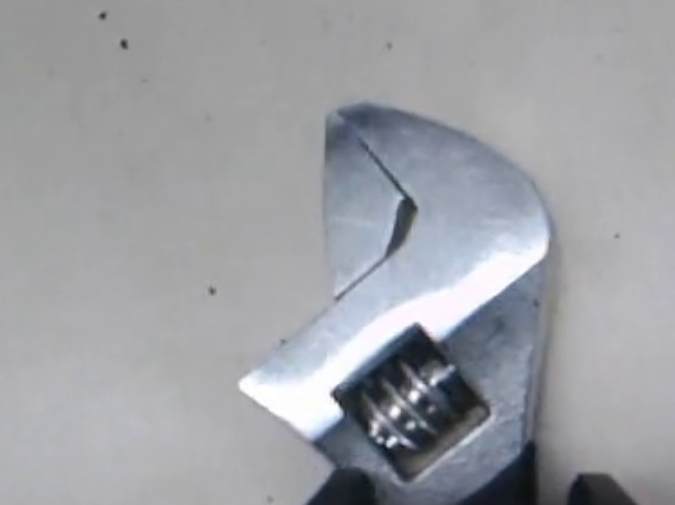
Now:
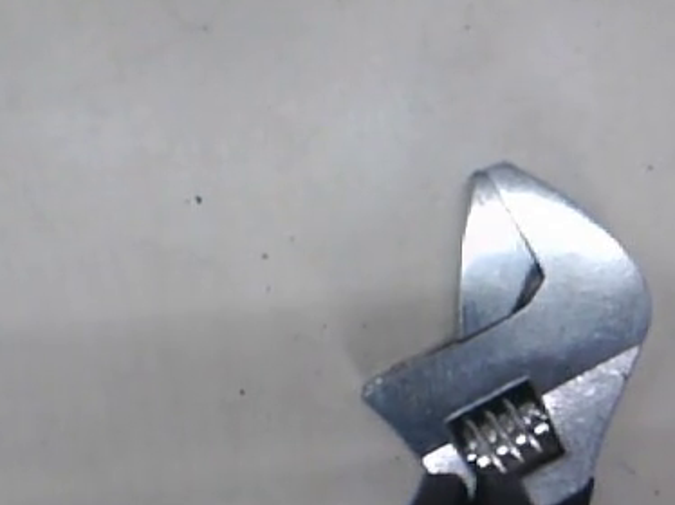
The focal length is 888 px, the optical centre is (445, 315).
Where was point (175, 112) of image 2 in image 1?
[193, 198]
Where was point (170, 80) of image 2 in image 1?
[186, 166]
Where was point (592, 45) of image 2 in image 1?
[640, 44]
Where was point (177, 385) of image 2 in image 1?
[209, 496]
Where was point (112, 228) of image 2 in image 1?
[136, 328]
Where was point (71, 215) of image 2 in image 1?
[95, 321]
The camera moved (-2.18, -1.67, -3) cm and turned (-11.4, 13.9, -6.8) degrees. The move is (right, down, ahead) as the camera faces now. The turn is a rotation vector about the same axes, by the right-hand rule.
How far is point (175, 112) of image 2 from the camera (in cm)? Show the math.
Same point in image 1: (193, 198)
Lens distortion: small
Without the rotation = (193, 198) rotated by (11.4, -13.9, 6.8) degrees = (-54, -62)
Parallax in x = -54 - 175 = -229 px
Pixels from centre = -54 - 445 = -499 px
Depth = (focal length × move right - pixels from centre × move ahead) / parallax = (888 × (-2.18) - (-499) × (-3)) / (-229) = (-1935.84 - 1497) / (-229) = -3432.84 / (-229) = 15.0 cm
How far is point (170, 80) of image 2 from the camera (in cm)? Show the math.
Same point in image 1: (186, 166)
Lens distortion: small
Without the rotation = (186, 166) rotated by (11.4, -13.9, 6.8) degrees = (-62, -104)
Parallax in x = -62 - 170 = -232 px
Pixels from centre = -62 - 445 = -507 px
Depth = (focal length × move right - pixels from centre × move ahead) / parallax = (888 × (-2.18) - (-507) × (-3)) / (-232) = (-1935.84 - 1521) / (-232) = -3456.84 / (-232) = 14.9 cm
